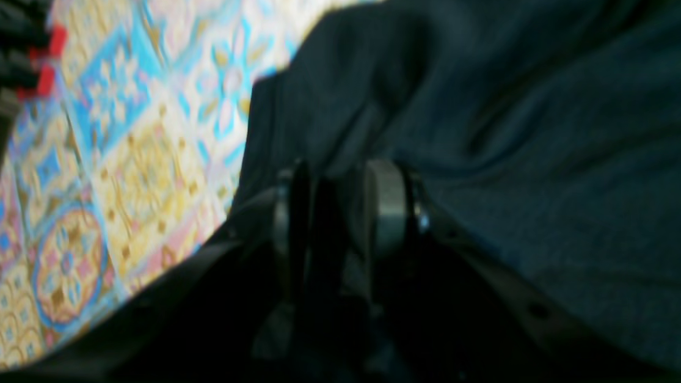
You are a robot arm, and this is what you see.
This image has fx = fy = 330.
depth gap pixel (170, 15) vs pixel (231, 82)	3.7 centimeters.
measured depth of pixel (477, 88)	12.3 centimeters.
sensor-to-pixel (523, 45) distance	11.8 centimeters.
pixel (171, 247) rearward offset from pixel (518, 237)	8.9 centimeters.
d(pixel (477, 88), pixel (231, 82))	14.4 centimeters.
